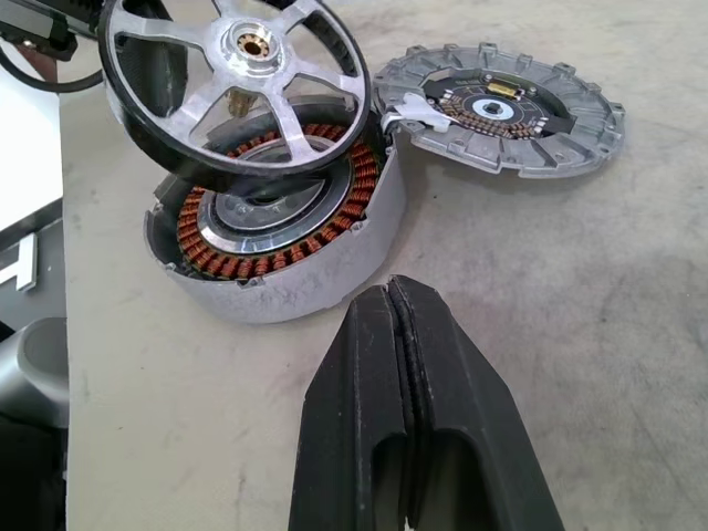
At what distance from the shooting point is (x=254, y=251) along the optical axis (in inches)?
4.80

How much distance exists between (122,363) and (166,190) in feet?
0.187

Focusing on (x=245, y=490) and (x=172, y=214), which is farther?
(x=172, y=214)

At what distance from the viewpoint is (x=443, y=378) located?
6.3cm

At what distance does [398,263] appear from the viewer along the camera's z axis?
0.136m

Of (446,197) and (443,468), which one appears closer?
(443,468)

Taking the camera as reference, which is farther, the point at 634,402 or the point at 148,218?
the point at 148,218

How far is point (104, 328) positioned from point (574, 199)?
6.09 inches

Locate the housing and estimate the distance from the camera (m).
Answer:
[277,238], 0.123 m

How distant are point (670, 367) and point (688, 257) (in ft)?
0.109

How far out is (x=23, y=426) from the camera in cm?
28.8

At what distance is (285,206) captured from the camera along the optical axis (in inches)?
5.11

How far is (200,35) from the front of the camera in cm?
12.0

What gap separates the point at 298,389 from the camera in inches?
4.53

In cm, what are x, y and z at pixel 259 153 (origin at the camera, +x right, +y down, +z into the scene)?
(-3.0, -3.7, 14.5)

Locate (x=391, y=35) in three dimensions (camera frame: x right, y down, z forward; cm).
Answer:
(2.0, -11.3, 21.6)

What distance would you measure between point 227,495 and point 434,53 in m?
0.165

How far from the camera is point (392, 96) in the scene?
0.471 feet
